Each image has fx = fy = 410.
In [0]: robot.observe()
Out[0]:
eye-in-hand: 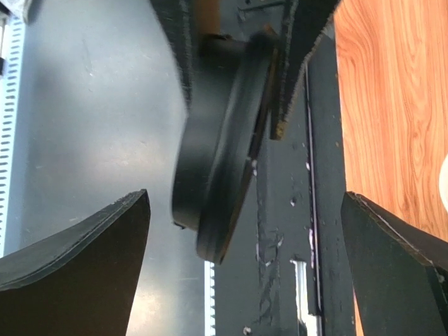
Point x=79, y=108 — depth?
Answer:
60.8 cm
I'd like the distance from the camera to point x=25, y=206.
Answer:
62.1 cm
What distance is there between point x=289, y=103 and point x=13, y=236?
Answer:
60.2 cm
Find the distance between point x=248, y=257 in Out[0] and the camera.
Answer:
46.1 cm
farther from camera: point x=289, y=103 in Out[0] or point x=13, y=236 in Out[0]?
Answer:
point x=13, y=236 in Out[0]
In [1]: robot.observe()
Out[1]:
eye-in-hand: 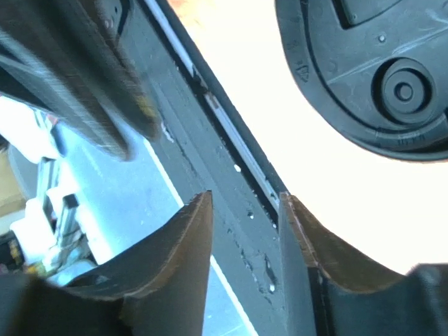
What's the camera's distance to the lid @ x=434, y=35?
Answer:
9.7 cm
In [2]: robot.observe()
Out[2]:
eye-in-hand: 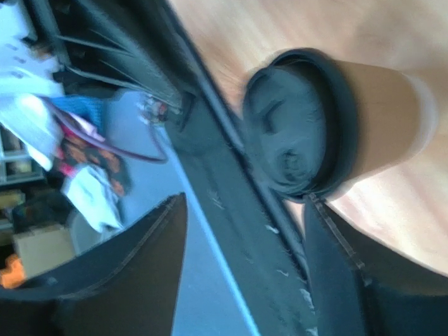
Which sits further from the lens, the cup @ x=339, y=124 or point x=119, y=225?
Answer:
point x=119, y=225
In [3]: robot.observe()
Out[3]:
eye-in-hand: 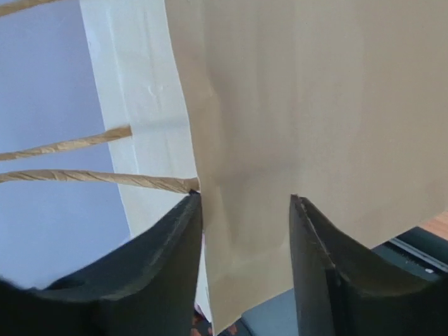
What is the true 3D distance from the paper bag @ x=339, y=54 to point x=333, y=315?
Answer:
14.3 cm
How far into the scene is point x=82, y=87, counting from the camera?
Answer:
75.5 cm
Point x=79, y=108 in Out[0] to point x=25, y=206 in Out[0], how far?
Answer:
16.7 cm
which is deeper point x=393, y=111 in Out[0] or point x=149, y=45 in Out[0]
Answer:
point x=149, y=45 in Out[0]
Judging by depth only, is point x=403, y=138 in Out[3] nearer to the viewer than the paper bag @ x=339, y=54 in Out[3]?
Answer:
no
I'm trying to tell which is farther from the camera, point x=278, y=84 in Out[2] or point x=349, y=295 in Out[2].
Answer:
point x=278, y=84 in Out[2]
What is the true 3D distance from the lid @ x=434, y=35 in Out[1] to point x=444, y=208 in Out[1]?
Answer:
14.8 cm
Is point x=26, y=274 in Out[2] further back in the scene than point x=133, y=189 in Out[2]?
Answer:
yes
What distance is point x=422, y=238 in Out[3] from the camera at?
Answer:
39.2 cm
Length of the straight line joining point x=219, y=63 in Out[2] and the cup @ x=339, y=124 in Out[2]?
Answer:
29.4 cm
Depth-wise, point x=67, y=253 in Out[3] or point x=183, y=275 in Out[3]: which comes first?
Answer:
point x=183, y=275 in Out[3]
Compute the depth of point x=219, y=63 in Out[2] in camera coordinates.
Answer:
47.0 cm
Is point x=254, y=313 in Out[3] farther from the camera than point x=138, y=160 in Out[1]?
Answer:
yes
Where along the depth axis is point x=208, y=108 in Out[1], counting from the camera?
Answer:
37.2 cm
